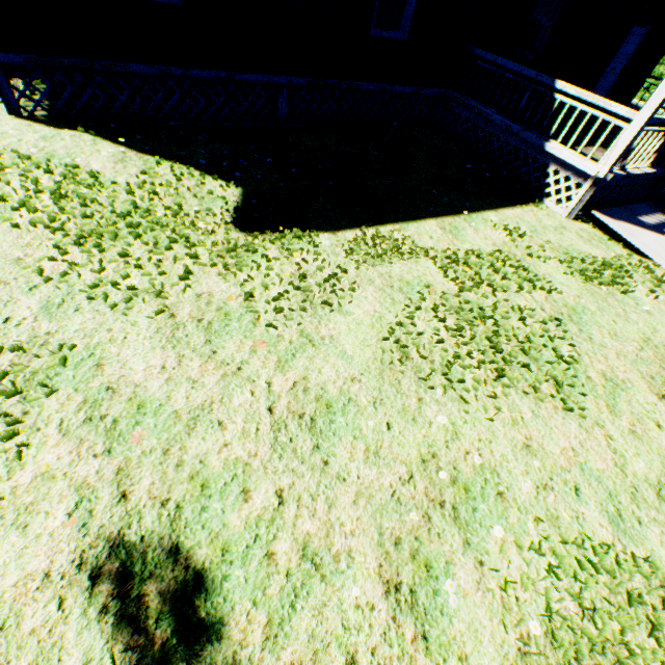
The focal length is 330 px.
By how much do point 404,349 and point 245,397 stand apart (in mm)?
1754

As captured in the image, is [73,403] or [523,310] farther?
[523,310]

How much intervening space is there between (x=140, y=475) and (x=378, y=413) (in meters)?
2.03

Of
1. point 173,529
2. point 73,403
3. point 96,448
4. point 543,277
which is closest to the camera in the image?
point 173,529

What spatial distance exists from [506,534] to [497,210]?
659 centimetres

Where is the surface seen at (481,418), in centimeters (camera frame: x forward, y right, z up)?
(336, 151, -87)

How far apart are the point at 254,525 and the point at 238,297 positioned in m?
2.36

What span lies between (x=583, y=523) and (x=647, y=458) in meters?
1.24

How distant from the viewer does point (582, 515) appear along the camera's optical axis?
9.57 feet

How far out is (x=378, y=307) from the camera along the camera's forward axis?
4.18 metres

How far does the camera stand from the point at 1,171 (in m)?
4.55

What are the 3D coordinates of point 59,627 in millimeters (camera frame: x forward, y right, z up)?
(1954, -1603, -1731)

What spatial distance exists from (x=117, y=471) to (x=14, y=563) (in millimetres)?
693

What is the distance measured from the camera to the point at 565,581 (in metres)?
2.59

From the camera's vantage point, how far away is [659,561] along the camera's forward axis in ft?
9.19

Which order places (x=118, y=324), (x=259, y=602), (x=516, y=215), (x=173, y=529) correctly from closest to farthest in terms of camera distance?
(x=259, y=602)
(x=173, y=529)
(x=118, y=324)
(x=516, y=215)

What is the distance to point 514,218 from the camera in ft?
23.3

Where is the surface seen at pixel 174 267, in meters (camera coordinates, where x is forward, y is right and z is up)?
(3.98, -1.90, 0.78)

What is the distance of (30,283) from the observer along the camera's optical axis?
3.46 m

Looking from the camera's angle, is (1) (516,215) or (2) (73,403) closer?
(2) (73,403)

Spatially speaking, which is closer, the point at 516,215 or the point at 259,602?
the point at 259,602

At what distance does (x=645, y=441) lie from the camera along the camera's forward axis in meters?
3.55

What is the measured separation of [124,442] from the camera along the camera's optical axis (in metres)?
2.62
